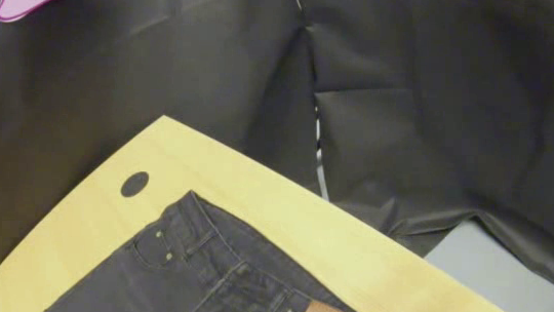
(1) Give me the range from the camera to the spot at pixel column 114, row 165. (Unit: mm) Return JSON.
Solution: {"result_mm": 566}
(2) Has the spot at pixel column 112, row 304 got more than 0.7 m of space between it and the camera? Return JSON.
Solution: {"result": false}
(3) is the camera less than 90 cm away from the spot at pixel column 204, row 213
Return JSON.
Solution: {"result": true}
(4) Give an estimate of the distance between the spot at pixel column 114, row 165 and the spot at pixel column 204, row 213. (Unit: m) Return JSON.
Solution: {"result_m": 0.296}
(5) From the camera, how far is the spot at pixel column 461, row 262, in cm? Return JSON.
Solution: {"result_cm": 93.2}
